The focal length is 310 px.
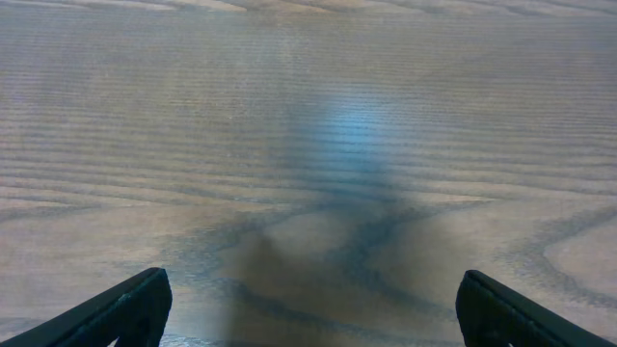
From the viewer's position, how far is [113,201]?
0.195 meters

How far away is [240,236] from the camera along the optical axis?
18.9cm

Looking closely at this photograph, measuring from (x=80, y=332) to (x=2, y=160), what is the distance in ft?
0.716

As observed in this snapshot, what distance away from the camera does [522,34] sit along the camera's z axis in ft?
0.890

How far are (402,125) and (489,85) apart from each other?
0.278 ft

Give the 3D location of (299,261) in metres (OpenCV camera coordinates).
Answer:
(-0.007, 0.051, 0.183)

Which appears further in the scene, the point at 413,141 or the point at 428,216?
the point at 413,141

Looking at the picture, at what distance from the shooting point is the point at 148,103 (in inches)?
8.97

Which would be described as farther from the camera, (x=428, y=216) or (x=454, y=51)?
(x=454, y=51)

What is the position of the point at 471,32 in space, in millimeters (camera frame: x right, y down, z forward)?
(140, -124, 271)

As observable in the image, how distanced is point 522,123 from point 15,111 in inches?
14.48

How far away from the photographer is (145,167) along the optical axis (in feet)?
0.676

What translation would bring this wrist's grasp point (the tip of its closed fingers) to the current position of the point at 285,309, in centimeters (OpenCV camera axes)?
(-1.3, 4.1, 7.7)

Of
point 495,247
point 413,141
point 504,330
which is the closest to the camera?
point 504,330

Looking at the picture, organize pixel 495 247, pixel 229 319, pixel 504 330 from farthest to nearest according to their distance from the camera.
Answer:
pixel 495 247, pixel 229 319, pixel 504 330

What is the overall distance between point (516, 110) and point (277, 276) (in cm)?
21.3

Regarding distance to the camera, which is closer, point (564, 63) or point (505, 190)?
point (505, 190)

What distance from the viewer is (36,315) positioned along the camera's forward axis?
16.7cm

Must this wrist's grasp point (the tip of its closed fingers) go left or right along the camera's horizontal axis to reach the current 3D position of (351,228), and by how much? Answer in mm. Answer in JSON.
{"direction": "right", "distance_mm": 26}

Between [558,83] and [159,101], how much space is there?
31.1cm

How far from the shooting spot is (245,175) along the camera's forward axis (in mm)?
206

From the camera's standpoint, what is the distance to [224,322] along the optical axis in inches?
6.64

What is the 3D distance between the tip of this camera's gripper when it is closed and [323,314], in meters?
0.088

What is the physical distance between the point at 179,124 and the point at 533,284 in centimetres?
24.8

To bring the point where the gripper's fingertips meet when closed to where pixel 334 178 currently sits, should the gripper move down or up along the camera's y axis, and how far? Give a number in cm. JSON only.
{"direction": "up", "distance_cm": 3.1}

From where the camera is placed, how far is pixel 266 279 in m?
0.179

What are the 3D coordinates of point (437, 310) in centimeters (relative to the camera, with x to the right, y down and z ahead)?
(7.1, 7.7, 17.4)
